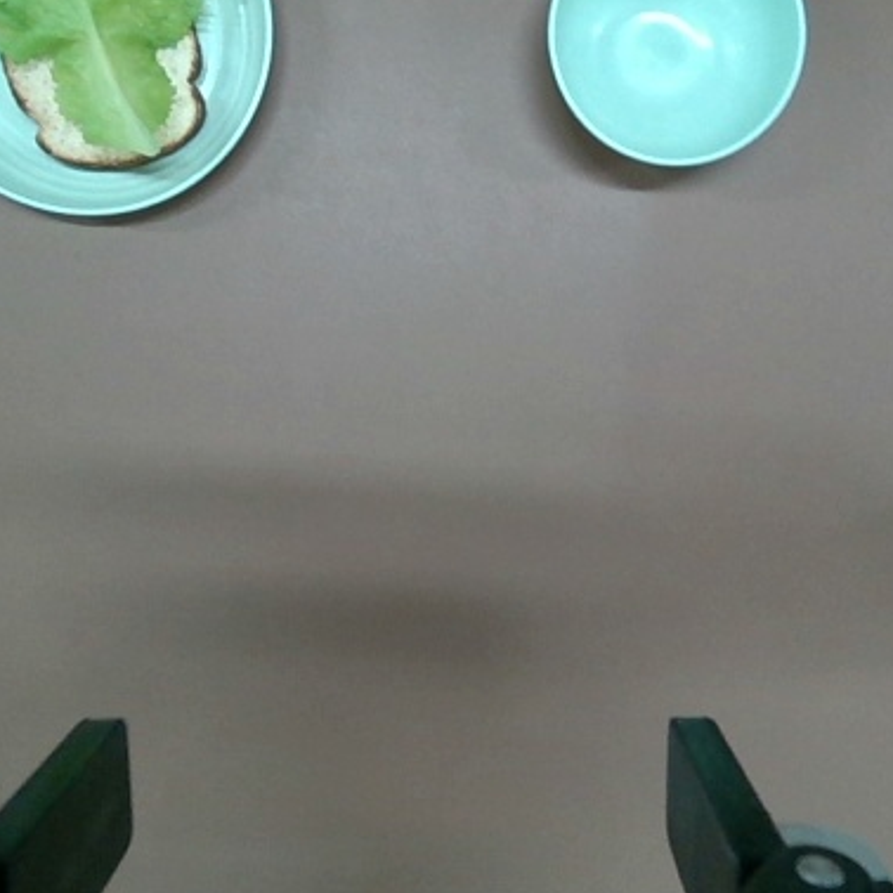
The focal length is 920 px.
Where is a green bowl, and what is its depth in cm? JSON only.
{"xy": [679, 22], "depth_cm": 51.0}
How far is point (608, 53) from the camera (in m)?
0.511
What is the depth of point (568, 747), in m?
0.569
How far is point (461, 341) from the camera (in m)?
0.537
